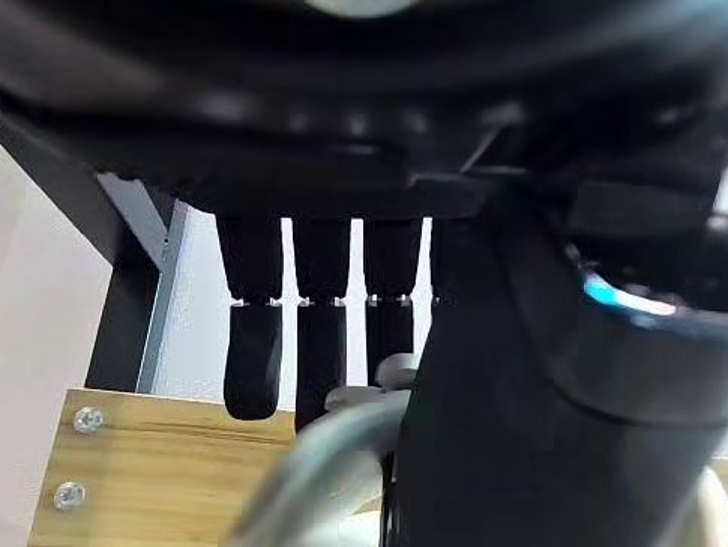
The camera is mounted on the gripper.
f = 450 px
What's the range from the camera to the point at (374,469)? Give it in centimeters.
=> 8.6
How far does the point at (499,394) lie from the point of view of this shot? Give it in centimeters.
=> 5.0
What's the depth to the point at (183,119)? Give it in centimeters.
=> 5.2
